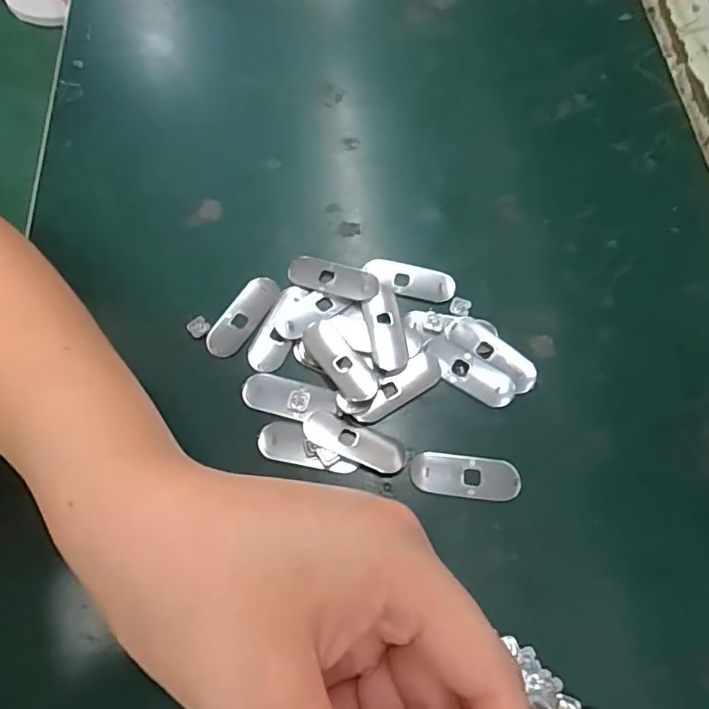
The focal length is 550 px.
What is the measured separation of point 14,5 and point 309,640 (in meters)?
1.67

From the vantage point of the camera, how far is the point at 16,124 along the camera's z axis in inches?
51.05

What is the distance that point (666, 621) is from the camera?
237 millimetres

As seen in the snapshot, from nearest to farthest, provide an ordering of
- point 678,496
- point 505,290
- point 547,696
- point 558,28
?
1. point 547,696
2. point 678,496
3. point 505,290
4. point 558,28

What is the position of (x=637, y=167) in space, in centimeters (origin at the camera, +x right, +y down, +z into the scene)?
(16.9, -11.2, 32.9)

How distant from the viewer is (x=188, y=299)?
29.7 centimetres

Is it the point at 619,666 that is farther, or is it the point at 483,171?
the point at 483,171

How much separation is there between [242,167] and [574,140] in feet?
0.66

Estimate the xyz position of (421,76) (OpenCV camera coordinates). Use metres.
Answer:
(0.044, -0.182, 0.361)

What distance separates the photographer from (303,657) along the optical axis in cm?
12.2

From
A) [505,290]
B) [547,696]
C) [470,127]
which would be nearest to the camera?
[547,696]

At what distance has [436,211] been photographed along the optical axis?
0.32m

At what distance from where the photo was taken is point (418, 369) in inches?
11.01

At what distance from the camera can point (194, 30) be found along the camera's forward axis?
0.38 meters

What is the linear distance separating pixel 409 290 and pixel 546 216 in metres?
0.09

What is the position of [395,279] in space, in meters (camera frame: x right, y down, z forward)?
(0.023, -0.041, 0.302)

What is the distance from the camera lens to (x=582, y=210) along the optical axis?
31.9 centimetres

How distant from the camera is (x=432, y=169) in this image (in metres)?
0.33

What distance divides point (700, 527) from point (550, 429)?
7.7cm

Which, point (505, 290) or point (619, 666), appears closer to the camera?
point (619, 666)

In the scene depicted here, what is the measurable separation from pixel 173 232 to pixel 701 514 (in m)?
0.31

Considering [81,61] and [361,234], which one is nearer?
[361,234]

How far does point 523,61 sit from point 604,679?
1.142 feet
